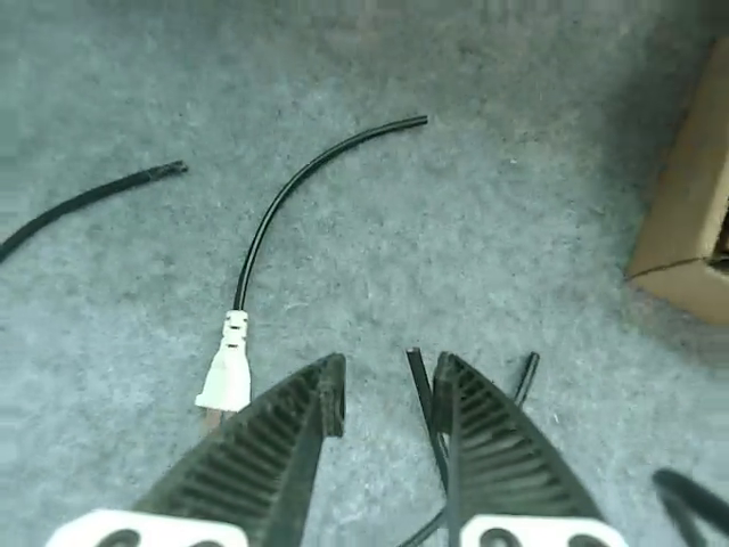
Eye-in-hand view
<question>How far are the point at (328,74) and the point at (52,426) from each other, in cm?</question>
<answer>19 centimeters</answer>
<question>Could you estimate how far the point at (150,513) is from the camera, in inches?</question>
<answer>3 inches</answer>
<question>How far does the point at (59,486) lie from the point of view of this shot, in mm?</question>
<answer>203 millimeters</answer>
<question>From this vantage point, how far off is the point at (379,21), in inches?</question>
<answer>9 inches</answer>
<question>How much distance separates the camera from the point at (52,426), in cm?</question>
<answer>21 centimeters</answer>
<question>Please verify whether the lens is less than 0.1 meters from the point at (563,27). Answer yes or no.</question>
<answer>No</answer>
